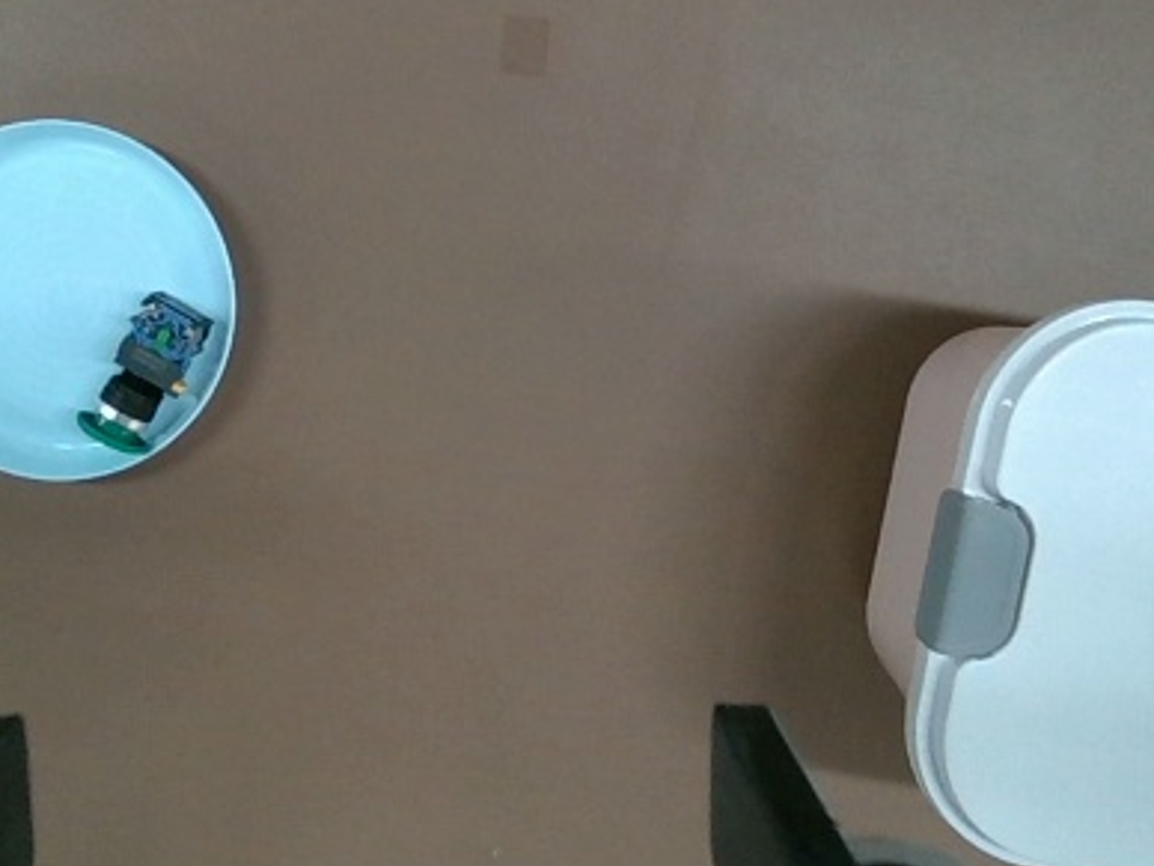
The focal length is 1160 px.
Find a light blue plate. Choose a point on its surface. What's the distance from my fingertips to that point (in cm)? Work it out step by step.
Where the fingertips would meet: at (377, 728), depth ≈ 16.4 cm
Light blue plate: at (19, 257), depth ≈ 60.2 cm
Ahead = object depth - fingertip depth = 60.2 - 16.4 = 43.8 cm
Right of the fingertips ≈ -21.5 cm
Down from the fingertips ≈ -8.1 cm
Total distance = sqrt(ahead^2 + right^2 + down^2) = sqrt(43.8^2 + (-21.5)^2 + (-8.1)^2) = 49.5 cm
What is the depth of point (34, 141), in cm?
59.5
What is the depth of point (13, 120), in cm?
60.0
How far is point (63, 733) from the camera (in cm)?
62.1
